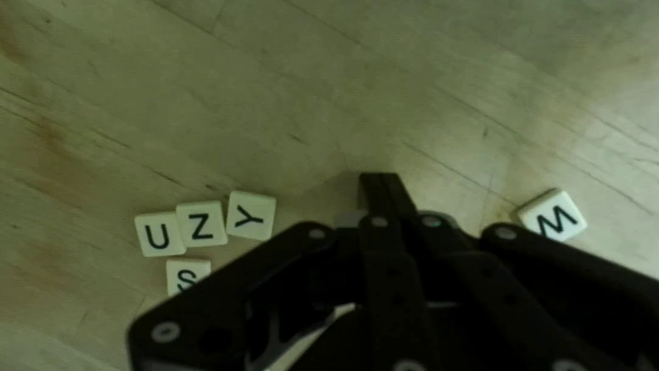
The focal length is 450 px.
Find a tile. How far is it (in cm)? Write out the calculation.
Pixel: (155, 225)
Edge pixels: (154, 213), (164, 255)
Size in pixels = √((164 - 154)² + (255 - 213)²) = 43 px
Real size ≈ 1.9 cm
Distance from the camera = focal length × real size / size in pixels = 450 × 1.9 / 43 = 19.9 cm
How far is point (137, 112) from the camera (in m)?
0.18
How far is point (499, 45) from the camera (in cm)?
15.7
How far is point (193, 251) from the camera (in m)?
0.19
